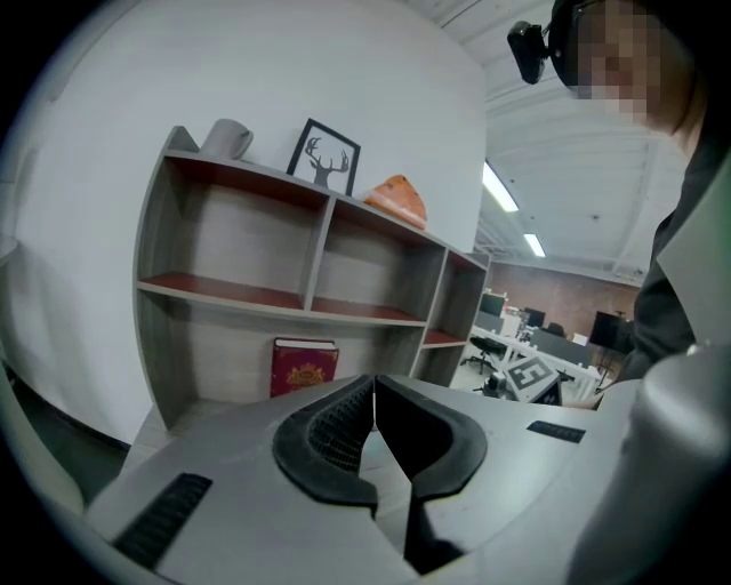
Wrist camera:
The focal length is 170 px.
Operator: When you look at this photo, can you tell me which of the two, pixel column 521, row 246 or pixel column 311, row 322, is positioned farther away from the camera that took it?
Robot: Pixel column 521, row 246.
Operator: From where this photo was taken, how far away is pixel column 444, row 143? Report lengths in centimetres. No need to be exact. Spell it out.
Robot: Fifty-two centimetres.
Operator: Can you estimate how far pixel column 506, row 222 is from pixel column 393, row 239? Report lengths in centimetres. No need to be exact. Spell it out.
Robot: Three hundred ninety centimetres.
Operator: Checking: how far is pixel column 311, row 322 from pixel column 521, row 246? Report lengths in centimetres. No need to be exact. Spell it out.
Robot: Five hundred thirty-three centimetres.
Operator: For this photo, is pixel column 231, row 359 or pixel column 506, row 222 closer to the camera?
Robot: Pixel column 231, row 359.
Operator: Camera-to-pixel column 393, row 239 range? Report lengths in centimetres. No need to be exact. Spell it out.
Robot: Forty-nine centimetres.
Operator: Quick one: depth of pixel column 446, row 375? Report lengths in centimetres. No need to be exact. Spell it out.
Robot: Sixty-two centimetres.
